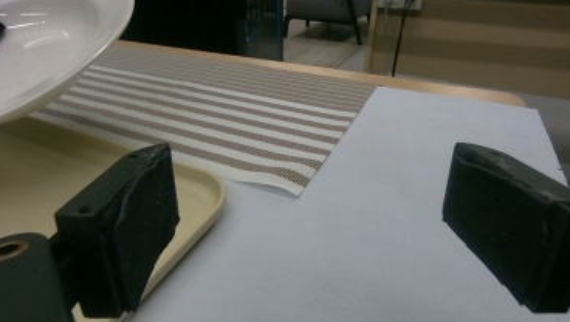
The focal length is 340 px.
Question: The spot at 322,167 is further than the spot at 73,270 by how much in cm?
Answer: 20.1

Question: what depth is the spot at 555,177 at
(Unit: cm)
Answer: 25.5

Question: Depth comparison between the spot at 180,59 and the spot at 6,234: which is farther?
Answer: spot at 180,59

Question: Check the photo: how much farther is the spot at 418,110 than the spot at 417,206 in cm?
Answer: 12.9

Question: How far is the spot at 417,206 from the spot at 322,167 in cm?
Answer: 7.6

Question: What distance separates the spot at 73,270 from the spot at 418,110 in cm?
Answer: 35.1

